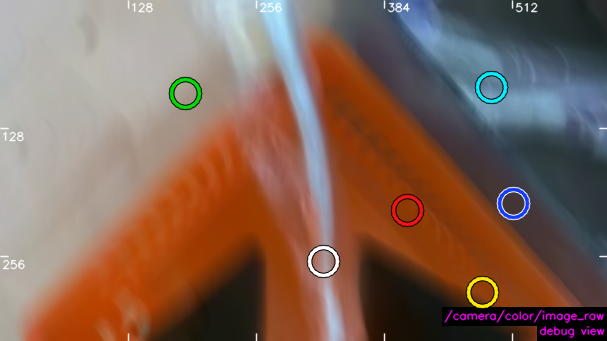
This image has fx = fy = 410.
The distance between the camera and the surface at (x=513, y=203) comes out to 11 cm.
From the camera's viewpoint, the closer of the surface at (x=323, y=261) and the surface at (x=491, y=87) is the surface at (x=323, y=261).
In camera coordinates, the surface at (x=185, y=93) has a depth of 15 cm.
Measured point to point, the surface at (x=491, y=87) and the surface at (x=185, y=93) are 12 cm apart.
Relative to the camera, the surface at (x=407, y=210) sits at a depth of 15 cm.
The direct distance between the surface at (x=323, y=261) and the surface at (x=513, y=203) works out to 5 cm.
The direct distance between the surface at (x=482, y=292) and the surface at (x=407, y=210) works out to 4 cm.
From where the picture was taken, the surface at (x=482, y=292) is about 15 cm away.
